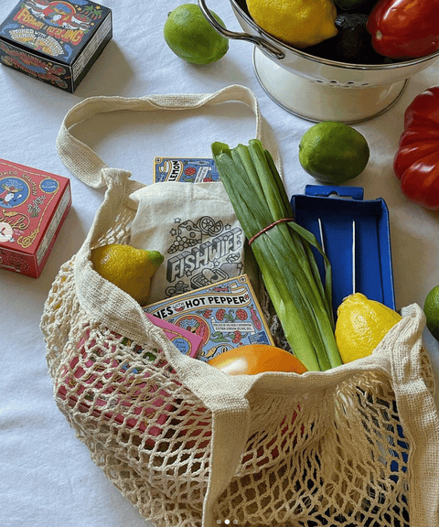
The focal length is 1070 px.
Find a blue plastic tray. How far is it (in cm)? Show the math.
Pixel: (343, 242)
Edge pixels: (317, 185), (391, 308)
Apparent span = √((391 - 317)² + (308 - 185)²) = 144 px
Real span ≈ 13.6 cm
Distance from the camera = focal length × real span / apparent span = 1070 × 13.6 / 144 = 101.1 cm
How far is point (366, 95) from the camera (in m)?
1.088
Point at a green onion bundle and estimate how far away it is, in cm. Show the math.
Pixel: (282, 252)
Edge pixels: (238, 146), (329, 368)
Apparent span = √((329 - 238)² + (368 - 146)²) = 240 px
Real span ≈ 21.8 cm
Distance from the camera = focal length × real span / apparent span = 1070 × 21.8 / 240 = 97.2 cm
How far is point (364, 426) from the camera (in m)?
0.886
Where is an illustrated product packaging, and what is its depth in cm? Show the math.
Pixel: (218, 316)
Edge pixels: (144, 307), (265, 321)
Apparent span = √((265 - 144)² + (321 - 307)²) = 122 px
Real span ≈ 10.7 cm
Distance from the camera = focal length × real span / apparent span = 1070 × 10.7 / 122 = 93.8 cm
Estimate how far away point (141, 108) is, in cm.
110.4
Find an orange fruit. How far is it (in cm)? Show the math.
Pixel: (257, 360)
Edge pixels: (209, 360), (303, 364)
Apparent span = √((303 - 209)² + (364 - 360)²) = 94 px
Real span ≈ 7.6 cm
Distance from the camera = focal length × real span / apparent span = 1070 × 7.6 / 94 = 86.5 cm
